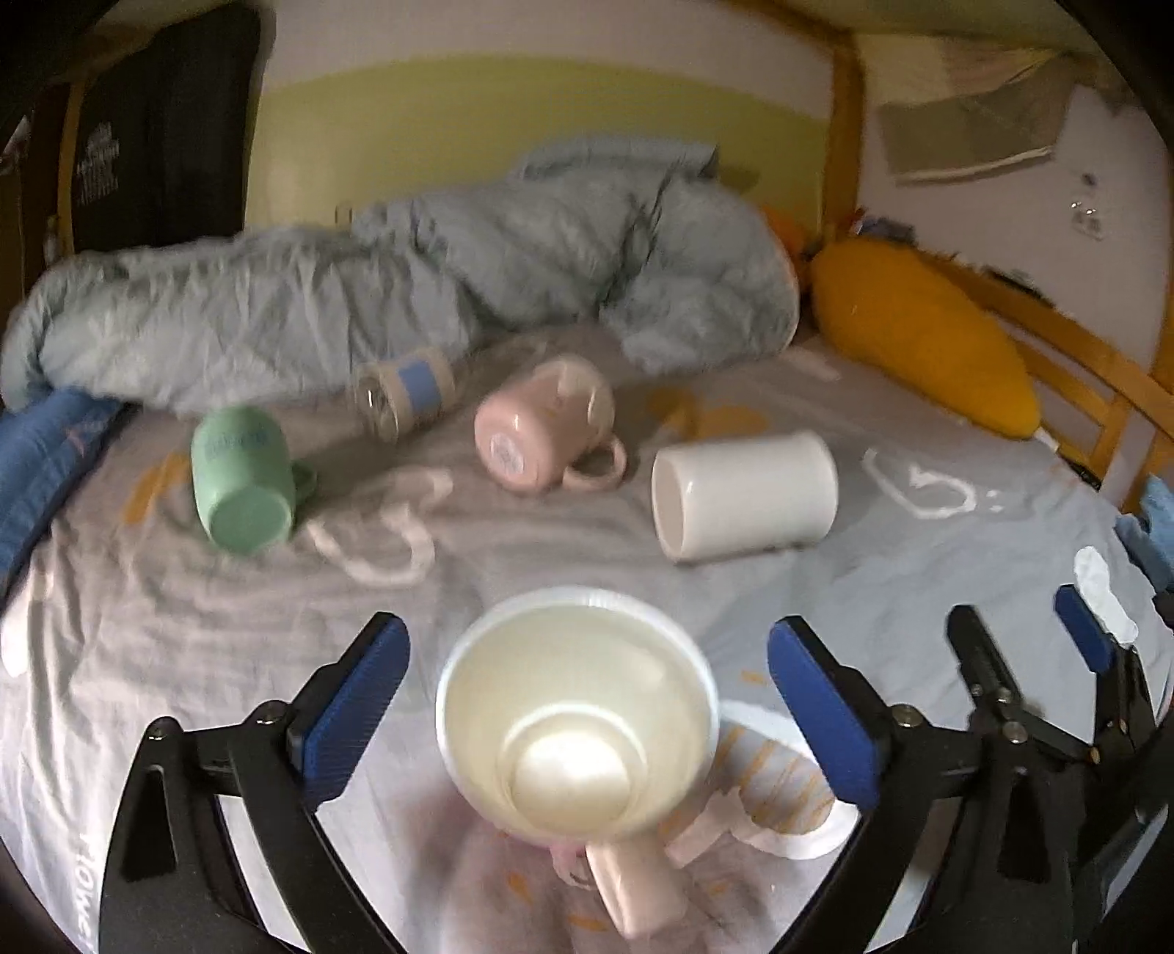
**Question:** To help someone find the pink-based mug, should I tell them to look left of the white cup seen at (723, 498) in the image?
**Answer:** yes

**Question:** Suppose someone rolled the pink-based mug directly at the white cup. Would it head toward the right or left of the photo?
**Answer:** right

